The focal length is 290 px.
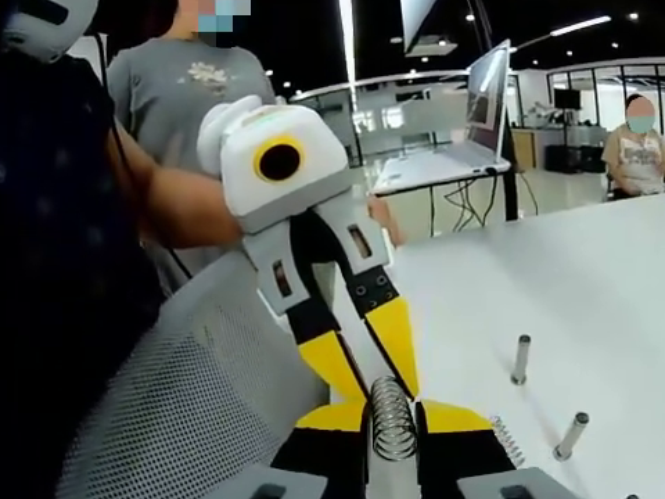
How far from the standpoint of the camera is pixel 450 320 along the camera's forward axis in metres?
0.346

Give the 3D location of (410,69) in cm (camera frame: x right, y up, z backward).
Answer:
(138.3, 364.6, -495.7)

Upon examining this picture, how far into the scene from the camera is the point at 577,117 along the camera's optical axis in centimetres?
318.2

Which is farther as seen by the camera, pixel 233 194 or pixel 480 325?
pixel 480 325

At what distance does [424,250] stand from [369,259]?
439mm

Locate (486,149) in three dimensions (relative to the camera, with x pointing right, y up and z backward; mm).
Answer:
(294, 206, -497)

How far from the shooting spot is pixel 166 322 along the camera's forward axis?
0.688 feet

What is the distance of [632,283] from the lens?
266 millimetres

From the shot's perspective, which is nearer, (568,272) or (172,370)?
(172,370)

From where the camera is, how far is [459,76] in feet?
14.488

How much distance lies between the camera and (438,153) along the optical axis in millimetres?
688

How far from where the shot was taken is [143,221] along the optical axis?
1.059ft

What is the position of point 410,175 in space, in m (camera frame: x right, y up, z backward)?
(0.149, 0.148, -0.548)

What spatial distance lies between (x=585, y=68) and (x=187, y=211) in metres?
6.077

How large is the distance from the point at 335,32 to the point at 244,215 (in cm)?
474.8

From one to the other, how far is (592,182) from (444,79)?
317.6cm

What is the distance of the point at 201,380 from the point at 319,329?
13.8 centimetres

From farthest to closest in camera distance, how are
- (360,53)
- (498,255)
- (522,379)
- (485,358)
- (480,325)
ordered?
(360,53) > (498,255) > (480,325) > (485,358) > (522,379)

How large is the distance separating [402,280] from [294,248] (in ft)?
1.094

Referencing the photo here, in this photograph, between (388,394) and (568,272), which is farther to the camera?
(568,272)

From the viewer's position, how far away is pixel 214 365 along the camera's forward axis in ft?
0.736

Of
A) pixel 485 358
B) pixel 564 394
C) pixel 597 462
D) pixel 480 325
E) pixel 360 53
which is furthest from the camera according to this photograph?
pixel 360 53

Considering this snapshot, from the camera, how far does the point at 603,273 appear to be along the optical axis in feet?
1.030
